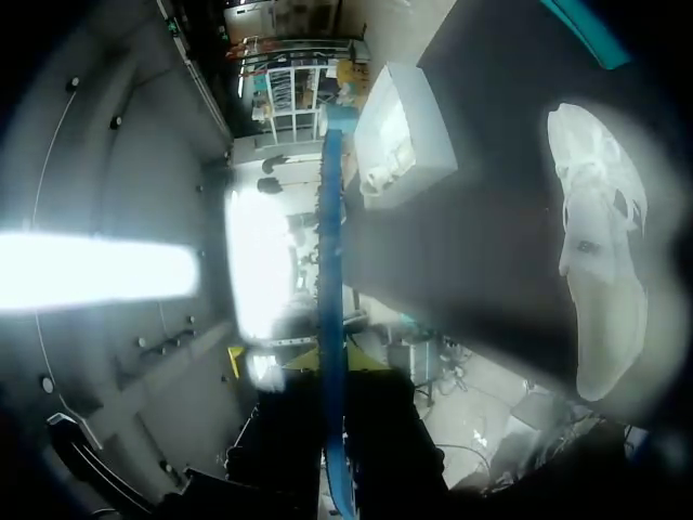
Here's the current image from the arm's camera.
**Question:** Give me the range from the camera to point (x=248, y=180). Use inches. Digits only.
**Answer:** 183.6

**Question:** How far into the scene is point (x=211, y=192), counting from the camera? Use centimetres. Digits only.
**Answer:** 454.1

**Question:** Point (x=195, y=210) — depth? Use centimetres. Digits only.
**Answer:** 381.5

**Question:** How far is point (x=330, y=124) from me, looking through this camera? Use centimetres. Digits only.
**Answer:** 312.7

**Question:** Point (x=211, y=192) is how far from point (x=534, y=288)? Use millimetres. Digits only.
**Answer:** 5629

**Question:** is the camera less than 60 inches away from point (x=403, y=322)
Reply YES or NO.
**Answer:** NO

